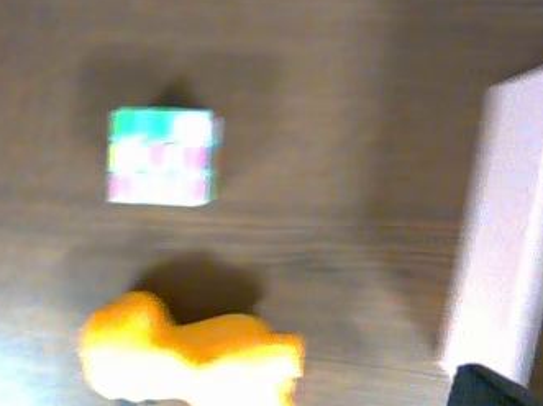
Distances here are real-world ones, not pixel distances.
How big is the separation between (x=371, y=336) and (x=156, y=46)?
24.9 centimetres

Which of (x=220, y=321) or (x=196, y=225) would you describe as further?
(x=196, y=225)

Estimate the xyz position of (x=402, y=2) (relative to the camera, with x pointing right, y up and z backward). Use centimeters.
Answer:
(8.4, 13.0, -35.9)

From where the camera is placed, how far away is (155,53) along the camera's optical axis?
0.365 m

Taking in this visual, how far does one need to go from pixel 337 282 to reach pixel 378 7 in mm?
184

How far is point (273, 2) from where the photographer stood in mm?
361

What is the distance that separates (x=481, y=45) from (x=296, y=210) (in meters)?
0.158

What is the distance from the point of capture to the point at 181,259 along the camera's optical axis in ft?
1.228

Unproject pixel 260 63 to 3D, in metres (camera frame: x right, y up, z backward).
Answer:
(-0.009, 0.095, -0.364)

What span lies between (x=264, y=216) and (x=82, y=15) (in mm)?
193

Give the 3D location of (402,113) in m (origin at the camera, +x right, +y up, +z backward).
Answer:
(0.085, 0.059, -0.364)

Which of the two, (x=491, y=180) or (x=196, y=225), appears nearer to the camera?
(x=491, y=180)

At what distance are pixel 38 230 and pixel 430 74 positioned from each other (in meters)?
0.293

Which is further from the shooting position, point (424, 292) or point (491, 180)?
point (424, 292)

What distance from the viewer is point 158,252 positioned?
374mm

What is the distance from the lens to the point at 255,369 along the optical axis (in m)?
0.319

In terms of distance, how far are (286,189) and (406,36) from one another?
0.126 metres

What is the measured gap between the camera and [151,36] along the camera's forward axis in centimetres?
36.5

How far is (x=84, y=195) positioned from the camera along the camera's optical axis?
14.69 inches

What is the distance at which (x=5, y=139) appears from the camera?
0.372 m

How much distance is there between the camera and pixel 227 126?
1.205ft
